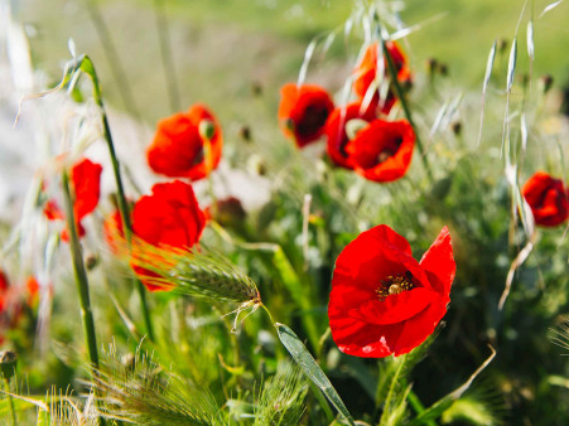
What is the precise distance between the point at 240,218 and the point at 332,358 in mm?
224

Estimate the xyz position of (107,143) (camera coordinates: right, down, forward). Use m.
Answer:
(-0.16, -0.06, 0.53)

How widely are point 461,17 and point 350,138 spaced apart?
2.71 meters

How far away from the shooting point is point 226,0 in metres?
3.99

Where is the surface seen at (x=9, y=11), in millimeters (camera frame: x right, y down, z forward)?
(-221, -162, 469)

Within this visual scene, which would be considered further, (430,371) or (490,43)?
(490,43)

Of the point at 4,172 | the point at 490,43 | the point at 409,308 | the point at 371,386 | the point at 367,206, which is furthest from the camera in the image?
the point at 490,43

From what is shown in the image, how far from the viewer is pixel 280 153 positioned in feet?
4.67

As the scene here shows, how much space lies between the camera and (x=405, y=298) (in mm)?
448

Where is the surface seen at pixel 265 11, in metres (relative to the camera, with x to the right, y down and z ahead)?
(-0.12, -1.27, 3.61)

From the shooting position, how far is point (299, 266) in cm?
80

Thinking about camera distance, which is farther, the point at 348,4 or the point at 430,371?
the point at 348,4

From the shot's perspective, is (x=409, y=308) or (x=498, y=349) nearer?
(x=409, y=308)

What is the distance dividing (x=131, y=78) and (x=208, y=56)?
49 cm

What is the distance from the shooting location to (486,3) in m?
3.08

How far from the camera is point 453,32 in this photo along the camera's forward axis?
2961 millimetres

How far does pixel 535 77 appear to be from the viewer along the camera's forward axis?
215 cm

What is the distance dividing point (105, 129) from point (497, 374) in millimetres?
553

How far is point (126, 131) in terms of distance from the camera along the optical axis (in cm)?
246

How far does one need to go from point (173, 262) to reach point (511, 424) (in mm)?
516

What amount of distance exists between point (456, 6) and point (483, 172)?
2498 millimetres

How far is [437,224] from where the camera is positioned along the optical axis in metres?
0.75

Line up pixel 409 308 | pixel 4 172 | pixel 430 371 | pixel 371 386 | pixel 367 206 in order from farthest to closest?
pixel 4 172 → pixel 367 206 → pixel 430 371 → pixel 371 386 → pixel 409 308
